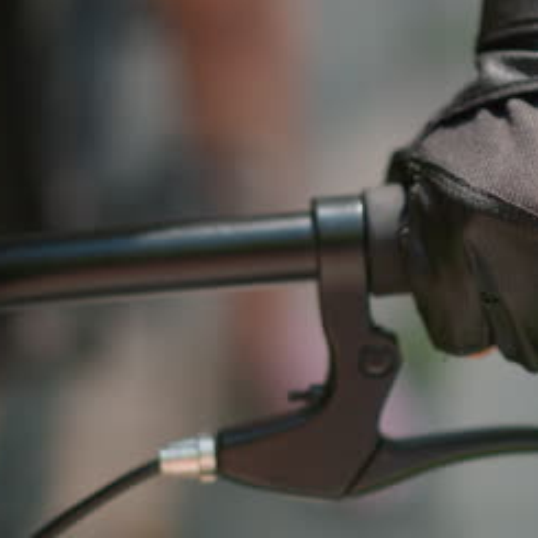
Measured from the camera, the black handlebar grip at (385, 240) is 50 cm away.
